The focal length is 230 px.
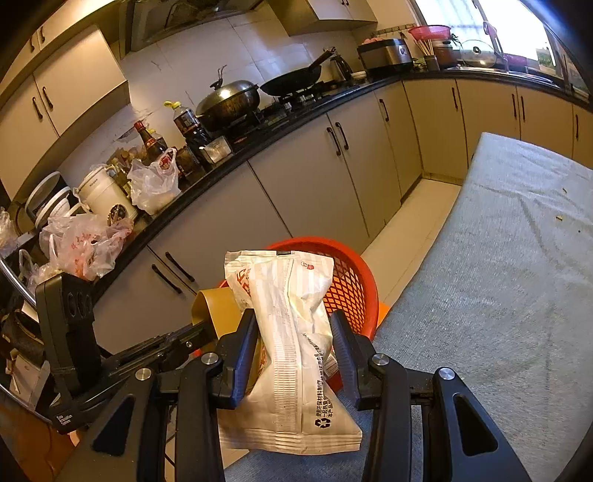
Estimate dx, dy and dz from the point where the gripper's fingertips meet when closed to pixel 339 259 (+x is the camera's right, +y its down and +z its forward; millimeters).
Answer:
(51, -33, 115)

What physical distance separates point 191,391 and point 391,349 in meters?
0.141

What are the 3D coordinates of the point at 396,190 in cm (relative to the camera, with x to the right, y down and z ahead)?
(61.7, -39.0, 121.1)

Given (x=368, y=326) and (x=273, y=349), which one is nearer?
(x=273, y=349)

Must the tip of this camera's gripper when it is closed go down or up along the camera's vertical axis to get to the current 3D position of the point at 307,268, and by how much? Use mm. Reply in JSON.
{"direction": "up", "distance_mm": 29}

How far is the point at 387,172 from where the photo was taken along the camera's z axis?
3.633ft

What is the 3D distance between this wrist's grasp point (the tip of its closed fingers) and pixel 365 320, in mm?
71

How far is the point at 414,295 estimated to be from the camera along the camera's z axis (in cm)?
16.7

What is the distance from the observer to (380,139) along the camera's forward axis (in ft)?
3.229

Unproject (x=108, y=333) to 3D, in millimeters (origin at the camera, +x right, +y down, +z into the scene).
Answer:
(-591, 249, 517)

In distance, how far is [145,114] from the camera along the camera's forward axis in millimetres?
748

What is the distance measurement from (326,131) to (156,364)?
895mm

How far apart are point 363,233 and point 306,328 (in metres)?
1.108

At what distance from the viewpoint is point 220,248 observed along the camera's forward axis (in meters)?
0.689

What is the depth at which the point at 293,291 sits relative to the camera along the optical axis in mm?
115

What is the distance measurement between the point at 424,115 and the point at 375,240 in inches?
34.45

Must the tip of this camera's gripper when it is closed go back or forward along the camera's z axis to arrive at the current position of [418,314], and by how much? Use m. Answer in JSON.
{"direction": "forward", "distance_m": 0.026}

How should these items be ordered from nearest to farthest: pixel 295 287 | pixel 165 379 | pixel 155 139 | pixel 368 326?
pixel 165 379 → pixel 295 287 → pixel 368 326 → pixel 155 139

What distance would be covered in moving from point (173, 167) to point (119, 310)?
464mm

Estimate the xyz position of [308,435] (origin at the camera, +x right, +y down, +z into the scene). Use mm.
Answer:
(6, 71, 69)

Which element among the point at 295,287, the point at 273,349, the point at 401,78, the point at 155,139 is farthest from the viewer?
the point at 401,78

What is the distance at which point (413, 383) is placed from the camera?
6.4 centimetres

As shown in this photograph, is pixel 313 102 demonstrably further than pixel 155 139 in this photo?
Yes

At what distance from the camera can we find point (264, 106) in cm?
108.8

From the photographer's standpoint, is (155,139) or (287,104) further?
(287,104)

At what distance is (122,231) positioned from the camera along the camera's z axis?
508mm

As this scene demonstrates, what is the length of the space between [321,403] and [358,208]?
1060 mm
